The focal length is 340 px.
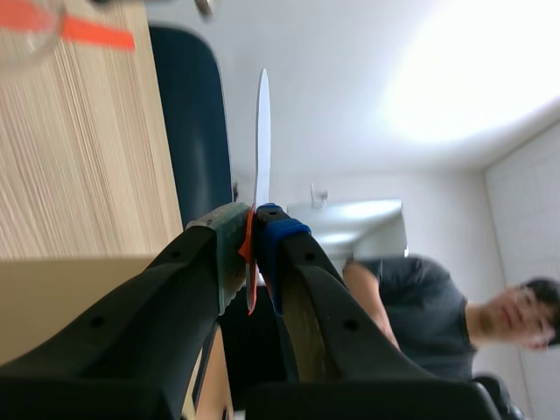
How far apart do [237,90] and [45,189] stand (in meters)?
1.519

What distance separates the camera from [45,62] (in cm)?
25.0

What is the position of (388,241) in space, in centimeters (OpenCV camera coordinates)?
(91.6, 30.0, 302.8)

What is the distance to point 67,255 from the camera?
0.265 metres

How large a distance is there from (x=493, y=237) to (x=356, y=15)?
88.92 inches

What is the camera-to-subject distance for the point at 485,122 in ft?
6.735

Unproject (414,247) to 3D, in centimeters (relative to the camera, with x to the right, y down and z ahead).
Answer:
(104.2, 31.6, 276.2)

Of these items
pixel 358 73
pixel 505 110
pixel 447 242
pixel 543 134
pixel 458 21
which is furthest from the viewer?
pixel 447 242

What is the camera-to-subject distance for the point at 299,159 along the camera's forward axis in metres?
2.543

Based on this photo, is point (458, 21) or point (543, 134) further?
point (543, 134)

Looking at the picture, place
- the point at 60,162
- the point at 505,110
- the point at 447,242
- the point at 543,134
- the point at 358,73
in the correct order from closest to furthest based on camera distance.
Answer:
the point at 60,162
the point at 358,73
the point at 505,110
the point at 543,134
the point at 447,242

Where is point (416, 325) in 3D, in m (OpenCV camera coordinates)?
(0.400, 0.356, 1.036)

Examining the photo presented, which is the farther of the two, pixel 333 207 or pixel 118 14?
pixel 333 207

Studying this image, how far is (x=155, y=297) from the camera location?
72 millimetres

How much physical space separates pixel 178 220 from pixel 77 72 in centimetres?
28.5

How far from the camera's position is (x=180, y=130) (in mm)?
546

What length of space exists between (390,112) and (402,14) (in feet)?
2.391

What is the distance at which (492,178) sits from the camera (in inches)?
107.29

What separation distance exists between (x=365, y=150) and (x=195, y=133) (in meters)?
2.008

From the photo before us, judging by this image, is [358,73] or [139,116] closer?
[139,116]

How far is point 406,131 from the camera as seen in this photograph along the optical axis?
2.152 meters

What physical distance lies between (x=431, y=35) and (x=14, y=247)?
1532mm

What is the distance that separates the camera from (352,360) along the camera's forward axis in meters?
0.059
